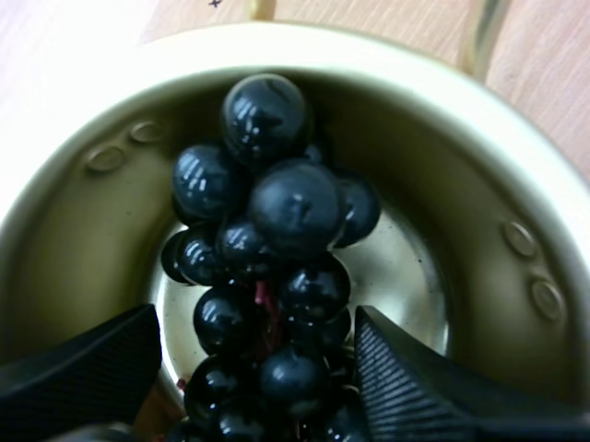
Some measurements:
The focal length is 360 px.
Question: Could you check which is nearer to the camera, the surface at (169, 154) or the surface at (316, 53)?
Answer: The surface at (316, 53).

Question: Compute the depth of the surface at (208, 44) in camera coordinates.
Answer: Roughly 0.082 m.

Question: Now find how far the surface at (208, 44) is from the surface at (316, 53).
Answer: Roughly 0.025 m.

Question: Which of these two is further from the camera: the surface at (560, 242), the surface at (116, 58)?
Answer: The surface at (116, 58).

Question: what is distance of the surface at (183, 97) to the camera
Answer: Roughly 0.088 m.

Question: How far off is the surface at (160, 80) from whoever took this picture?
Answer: Roughly 0.085 m.

